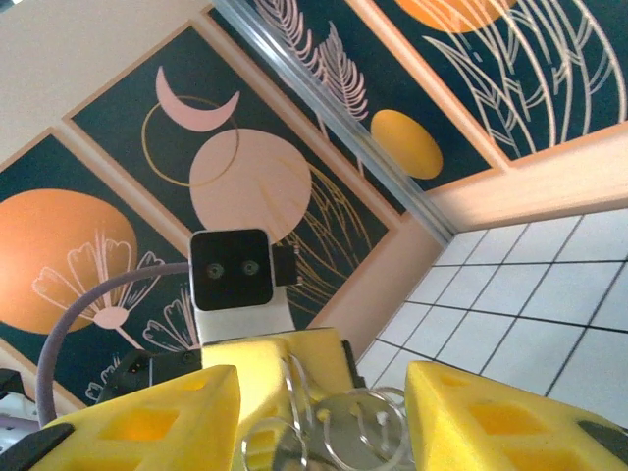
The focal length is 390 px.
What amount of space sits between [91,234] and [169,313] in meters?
0.205

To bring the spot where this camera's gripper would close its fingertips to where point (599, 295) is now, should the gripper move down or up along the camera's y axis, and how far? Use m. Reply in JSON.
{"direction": "down", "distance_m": 0.032}

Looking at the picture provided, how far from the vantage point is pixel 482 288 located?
640 millimetres

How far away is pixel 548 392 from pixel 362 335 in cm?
45.8

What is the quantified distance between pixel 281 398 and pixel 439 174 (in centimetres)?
75.7

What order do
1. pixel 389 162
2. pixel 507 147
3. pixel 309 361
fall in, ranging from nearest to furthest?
1. pixel 309 361
2. pixel 507 147
3. pixel 389 162

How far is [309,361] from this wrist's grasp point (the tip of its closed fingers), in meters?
0.025

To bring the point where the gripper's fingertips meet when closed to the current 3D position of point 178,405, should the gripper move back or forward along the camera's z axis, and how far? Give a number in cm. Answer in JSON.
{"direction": "back", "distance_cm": 2.3}

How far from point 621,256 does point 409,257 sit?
45.4 centimetres

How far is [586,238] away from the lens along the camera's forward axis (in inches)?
21.13

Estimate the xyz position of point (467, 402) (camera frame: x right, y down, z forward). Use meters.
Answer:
(0.028, 0.029, 0.069)

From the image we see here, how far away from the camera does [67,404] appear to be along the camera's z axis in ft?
2.241

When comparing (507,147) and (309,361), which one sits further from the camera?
(507,147)

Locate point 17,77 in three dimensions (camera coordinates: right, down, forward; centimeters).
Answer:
(-53.7, -29.4, 69.6)

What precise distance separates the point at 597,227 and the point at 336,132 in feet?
1.729

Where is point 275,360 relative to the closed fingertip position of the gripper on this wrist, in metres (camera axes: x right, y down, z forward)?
(-0.014, 0.002, 0.022)

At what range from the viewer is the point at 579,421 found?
6.2cm

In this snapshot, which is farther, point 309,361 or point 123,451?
point 309,361

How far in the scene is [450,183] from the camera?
0.791 meters

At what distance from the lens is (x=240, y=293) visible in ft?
0.660

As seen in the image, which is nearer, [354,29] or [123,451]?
[123,451]

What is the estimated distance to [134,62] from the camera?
2.490ft

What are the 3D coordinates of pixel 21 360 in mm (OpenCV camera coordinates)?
(-510, 211, 669)

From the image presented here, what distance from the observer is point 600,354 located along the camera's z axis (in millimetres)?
397

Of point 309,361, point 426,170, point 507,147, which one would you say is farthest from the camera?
point 426,170

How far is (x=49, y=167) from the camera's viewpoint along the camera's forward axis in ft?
2.305

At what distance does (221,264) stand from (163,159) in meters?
0.638
